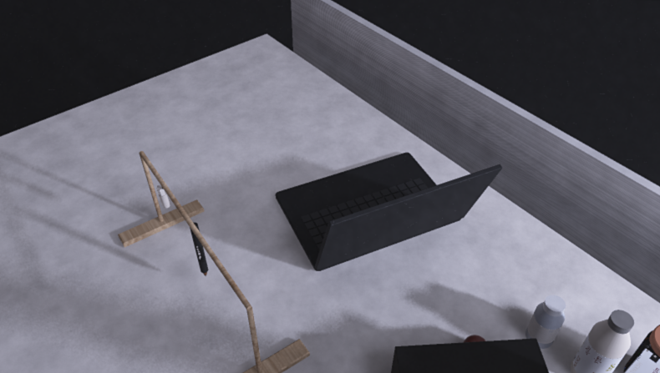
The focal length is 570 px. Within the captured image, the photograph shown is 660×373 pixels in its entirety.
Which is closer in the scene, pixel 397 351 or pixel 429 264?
pixel 397 351

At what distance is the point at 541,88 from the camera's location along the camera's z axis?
257.4 cm

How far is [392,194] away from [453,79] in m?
0.311

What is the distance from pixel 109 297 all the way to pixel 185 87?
2.043ft

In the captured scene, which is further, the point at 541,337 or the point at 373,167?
the point at 373,167

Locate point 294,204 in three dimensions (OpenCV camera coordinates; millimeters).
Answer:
(-69, 34, 1116)

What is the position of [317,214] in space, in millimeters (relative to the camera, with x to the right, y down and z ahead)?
(-25, 54, 1094)

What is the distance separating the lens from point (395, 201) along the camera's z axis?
2.869 ft

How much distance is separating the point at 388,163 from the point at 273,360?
1.624 feet

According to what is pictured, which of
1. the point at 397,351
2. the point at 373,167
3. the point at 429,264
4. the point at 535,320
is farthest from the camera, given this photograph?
the point at 373,167

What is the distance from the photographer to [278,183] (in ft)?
3.847

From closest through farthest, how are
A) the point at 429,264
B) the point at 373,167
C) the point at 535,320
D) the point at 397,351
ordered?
1. the point at 397,351
2. the point at 535,320
3. the point at 429,264
4. the point at 373,167

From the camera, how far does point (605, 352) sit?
794 millimetres

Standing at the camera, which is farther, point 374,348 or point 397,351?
point 374,348

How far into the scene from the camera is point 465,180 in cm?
91.3

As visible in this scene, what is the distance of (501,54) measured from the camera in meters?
2.775

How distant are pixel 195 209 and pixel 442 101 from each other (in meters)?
0.607

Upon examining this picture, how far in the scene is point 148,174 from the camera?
3.267ft

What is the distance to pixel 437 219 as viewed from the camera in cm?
103.2

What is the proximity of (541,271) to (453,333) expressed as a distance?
21.6 cm

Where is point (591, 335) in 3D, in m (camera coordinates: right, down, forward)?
(0.370, 0.211, 0.813)

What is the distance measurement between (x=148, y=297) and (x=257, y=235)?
22.1 centimetres

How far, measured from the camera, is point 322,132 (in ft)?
4.244
